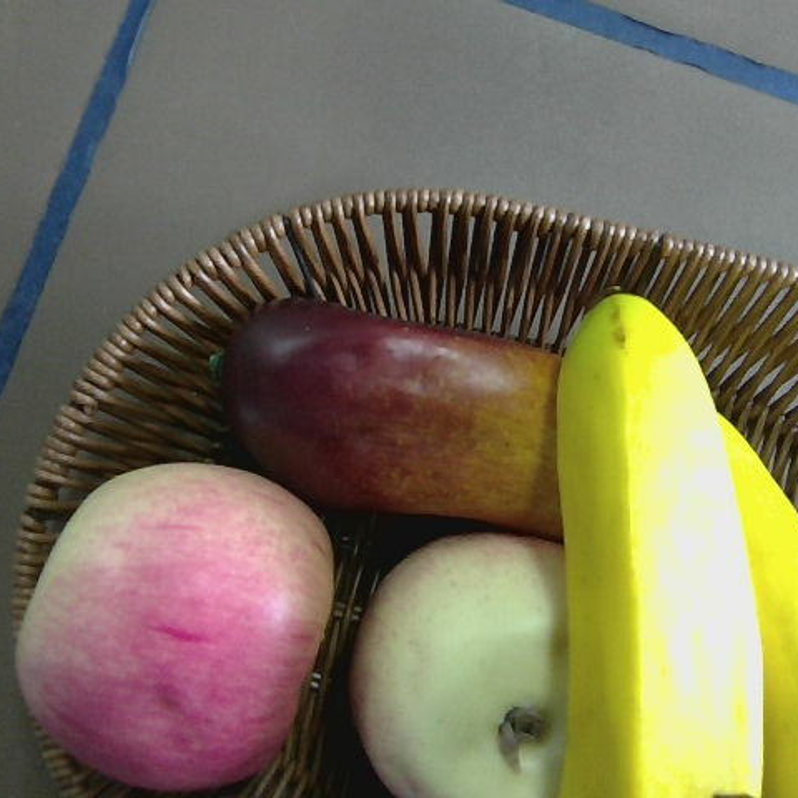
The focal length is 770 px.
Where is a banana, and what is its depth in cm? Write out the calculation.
Position in the image: (664, 690)
Opposite edges: (566, 547), (746, 545)
Size in pixels = √((746 - 566)² + (547 - 545)²) = 180 px
Actual size ≈ 3.9 cm
Depth = focal length × actual size / size in pixels = 770 × 3.9 / 180 = 16.7 cm
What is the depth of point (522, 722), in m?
0.180
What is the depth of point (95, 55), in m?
0.273
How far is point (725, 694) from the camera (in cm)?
15.7
